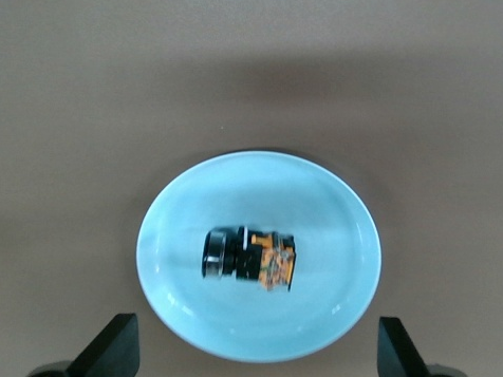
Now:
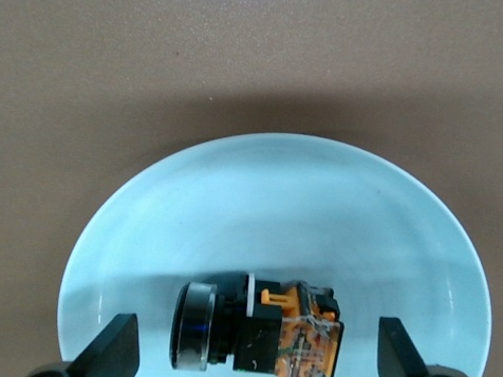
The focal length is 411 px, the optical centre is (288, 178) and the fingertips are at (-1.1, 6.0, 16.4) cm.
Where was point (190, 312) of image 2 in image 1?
[212, 247]
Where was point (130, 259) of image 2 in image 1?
[175, 218]
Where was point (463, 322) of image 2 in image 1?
[367, 254]
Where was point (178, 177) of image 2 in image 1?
[203, 173]
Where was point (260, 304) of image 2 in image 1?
[250, 244]
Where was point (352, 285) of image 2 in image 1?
[304, 232]
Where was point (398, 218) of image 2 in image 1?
[333, 199]
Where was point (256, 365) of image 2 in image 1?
[248, 276]
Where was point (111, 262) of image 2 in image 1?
[165, 219]
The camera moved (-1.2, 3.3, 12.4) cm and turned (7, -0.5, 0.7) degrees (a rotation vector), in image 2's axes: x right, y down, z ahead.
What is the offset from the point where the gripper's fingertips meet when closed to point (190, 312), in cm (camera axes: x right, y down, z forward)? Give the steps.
Match in image 1: (212, 247)
Lens distortion: small
Corrected for the turn = (212, 247) rotated by (-7, 0.5, -0.7) degrees = (215, 301)
Disparity in x = 215 − 190 = 25 px
Pixels from centre = 215 − 288 = -73 px
Depth = (focal length × move right − pixels from centre × move ahead) ÷ disparity = (411 × (-1.2) − (-73) × 12.4) ÷ 25 = (-493.2 − (-905.2)) ÷ 25 = 412 ÷ 25 = 16.5 cm
Right of the camera = (x − centre x) × depth ÷ focal length = (190 − 288) × 16.5 ÷ 411 = -3.9 cm
Down from the camera = (y − centre y) × depth ÷ focal length = (312 − 178) × 16.5 ÷ 411 = 5.4 cm
From the fingertips = (right, down, depth) − fingertips = (-3.9, 5.4, 16.5) − (-1.1, 6.0, 16.4) = (-2.8, -0.6, 0.1) cm
Between the fingers? maybe
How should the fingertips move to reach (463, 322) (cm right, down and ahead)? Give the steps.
Match in image 1: (367, 254)
Lens distortion: small
Corrected for the turn = (367, 254) rotated by (-7, 0.5, -0.7) degrees = (374, 307)
Disparity in x = 374 − 463 = -89 px
Pixels from centre = 374 − 288 = 86 px
Depth = (focal length × move right − pixels from centre × move ahead) ÷ disparity = (411 × (-1.2) − 86 × 12.4) ÷ (-89) = (-493.2 − 1066.4) ÷ (-89) = -1559.6 ÷ (-89) = 17.5 cm
Right of the camera = (x − centre x) × depth ÷ focal length = (463 − 288) × 17.5 ÷ 411 = 7.5 cm
Down from the camera = (y − centre y) × depth ÷ focal length = (322 − 178) × 17.5 ÷ 411 = 6.1 cm
From the fingertips = (right, down, depth) − fingertips = (7.5, 6.1, 17.5) − (-1.1, 6.0, 16.4) = (8.6, 0.1, 1.1) cm
Between the fingers? no
